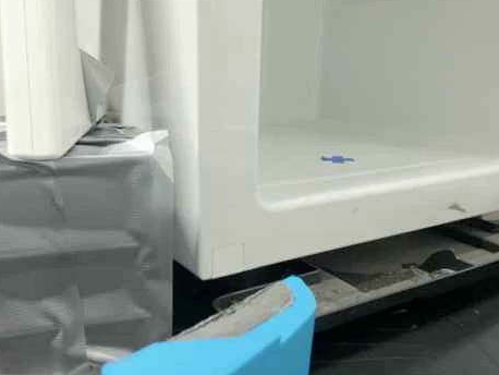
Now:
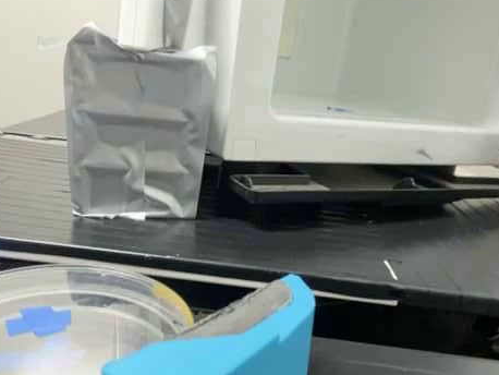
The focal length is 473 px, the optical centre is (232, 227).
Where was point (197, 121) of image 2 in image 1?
[155, 243]
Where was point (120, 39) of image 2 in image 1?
[10, 145]
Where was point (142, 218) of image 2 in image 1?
out of view
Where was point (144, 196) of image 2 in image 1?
[88, 361]
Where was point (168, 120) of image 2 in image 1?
[109, 249]
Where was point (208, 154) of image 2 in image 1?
[177, 265]
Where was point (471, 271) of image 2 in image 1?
out of view
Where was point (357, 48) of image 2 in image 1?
[334, 65]
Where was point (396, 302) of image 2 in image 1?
out of view
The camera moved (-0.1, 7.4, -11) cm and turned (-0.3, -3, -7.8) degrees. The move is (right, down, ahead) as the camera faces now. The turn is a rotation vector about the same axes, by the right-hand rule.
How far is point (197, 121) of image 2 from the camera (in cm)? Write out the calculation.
Match in image 1: (155, 243)
Lens distortion: small
Without the rotation = (155, 243) rotated by (0.3, 3, 7.8) degrees = (179, 232)
Parallax in y = 232 - 121 = 111 px
Pixels from centre = 232 - 227 = 5 px
Depth = (focal length · move down - pixels from centre · move ahead) / parallax = (473 · 7.4 - 5 · (-11)) / 111 = (3500.2 - (-55)) / 111 = 3555.2 / 111 = 32.0 cm
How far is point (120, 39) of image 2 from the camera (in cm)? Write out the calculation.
Match in image 1: (10, 145)
Lens distortion: small
Without the rotation = (10, 145) rotated by (0.3, 3, 7.8) degrees = (52, 117)
Parallax in y = 117 - 39 = 78 px
Pixels from centre = 117 - 227 = -110 px
Depth = (focal length · move down - pixels from centre · move ahead) / parallax = (473 · 7.4 - (-110) · (-11)) / 78 = (3500.2 - 1210) / 78 = 2290.2 / 78 = 29.4 cm
